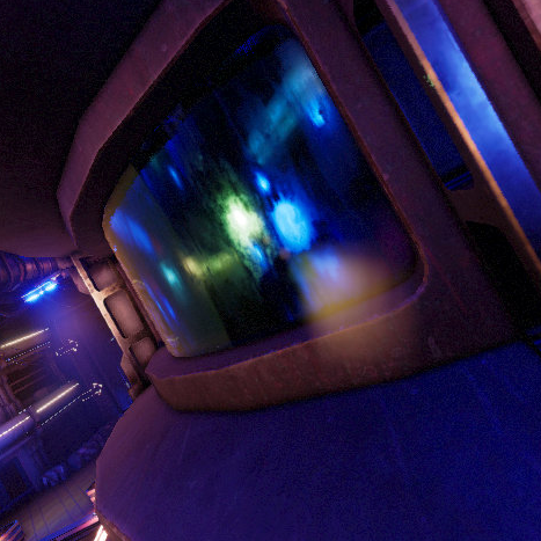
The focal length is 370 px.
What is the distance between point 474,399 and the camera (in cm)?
94

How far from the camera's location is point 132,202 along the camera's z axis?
6.20ft

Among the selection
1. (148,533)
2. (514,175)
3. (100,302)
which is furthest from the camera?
(100,302)

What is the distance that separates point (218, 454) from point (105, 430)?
96.2 ft

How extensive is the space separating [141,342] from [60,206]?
262 centimetres

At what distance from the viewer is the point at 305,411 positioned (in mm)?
1314

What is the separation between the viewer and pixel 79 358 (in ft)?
97.4

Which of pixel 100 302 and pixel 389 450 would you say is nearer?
pixel 389 450

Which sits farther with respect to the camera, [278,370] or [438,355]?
[278,370]

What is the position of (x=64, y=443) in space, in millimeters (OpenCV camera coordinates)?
(-14171, 11754, 26577)

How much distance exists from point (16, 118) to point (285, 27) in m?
1.07

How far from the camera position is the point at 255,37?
1.25m

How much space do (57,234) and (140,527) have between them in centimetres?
216

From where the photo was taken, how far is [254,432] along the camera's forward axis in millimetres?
1414

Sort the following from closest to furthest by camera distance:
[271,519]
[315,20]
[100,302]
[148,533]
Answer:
1. [315,20]
2. [271,519]
3. [148,533]
4. [100,302]

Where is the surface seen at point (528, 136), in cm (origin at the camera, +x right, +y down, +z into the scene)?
(62, -33, 87)

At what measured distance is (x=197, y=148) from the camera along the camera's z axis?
1.48 m

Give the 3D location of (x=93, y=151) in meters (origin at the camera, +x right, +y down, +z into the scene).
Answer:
(-0.75, -0.51, 1.54)

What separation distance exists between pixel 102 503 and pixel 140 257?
1.21 meters

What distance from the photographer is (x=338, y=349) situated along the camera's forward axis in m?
1.22

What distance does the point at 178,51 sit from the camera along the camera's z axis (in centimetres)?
115

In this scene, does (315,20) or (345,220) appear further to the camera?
(345,220)

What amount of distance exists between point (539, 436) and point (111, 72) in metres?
1.66
